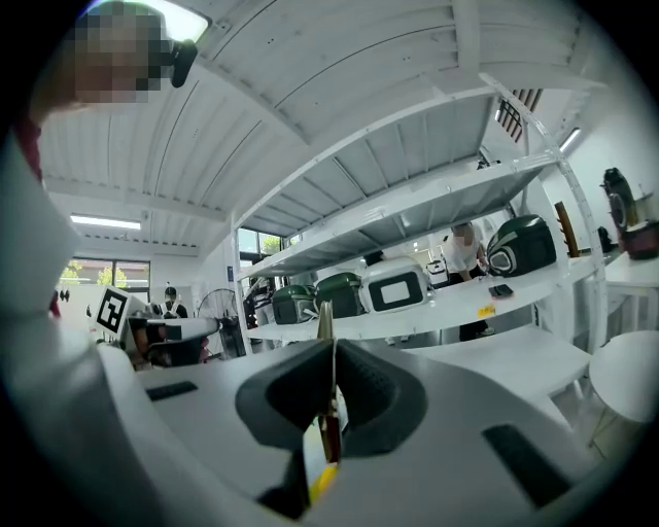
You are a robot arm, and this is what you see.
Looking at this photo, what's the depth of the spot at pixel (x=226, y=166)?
1.54 m.
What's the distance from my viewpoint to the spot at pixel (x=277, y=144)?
1.50 m.
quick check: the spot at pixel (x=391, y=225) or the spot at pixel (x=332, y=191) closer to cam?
The spot at pixel (x=391, y=225).
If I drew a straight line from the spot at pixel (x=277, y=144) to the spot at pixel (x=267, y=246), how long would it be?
4.18 m.
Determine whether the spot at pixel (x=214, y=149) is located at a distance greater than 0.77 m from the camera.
Yes.
